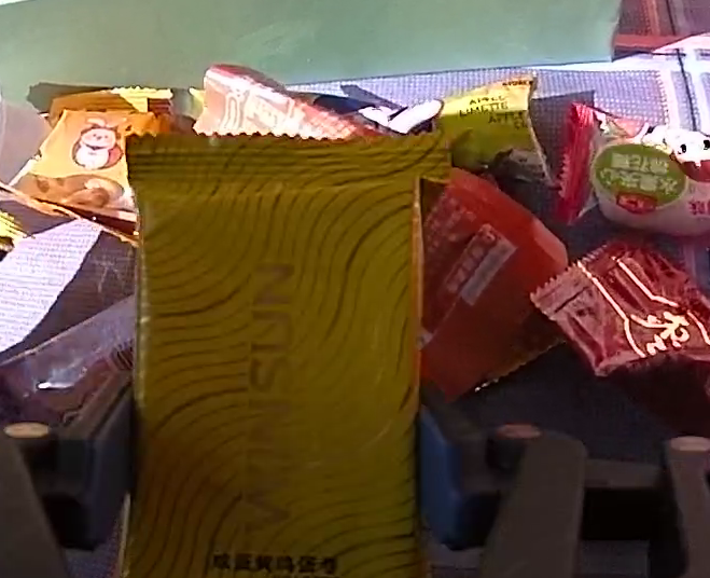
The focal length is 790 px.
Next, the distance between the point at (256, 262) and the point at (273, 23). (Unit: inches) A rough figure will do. 5
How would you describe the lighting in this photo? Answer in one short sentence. The lighting is uneven, with bright patches in the background and deep shadow in the foreground.
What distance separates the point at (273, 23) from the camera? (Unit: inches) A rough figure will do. 10
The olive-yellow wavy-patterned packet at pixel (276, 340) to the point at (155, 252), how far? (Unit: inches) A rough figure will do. 1
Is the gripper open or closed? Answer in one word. Open
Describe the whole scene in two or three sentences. Dark gripper fingers are on either side of an upright packet with a wavy line pattern. Behind it lies a jumble of colorful wrapped snacks, including orange, red, yellow-green and white wrappers. A pale green surface runs along the top of the view.
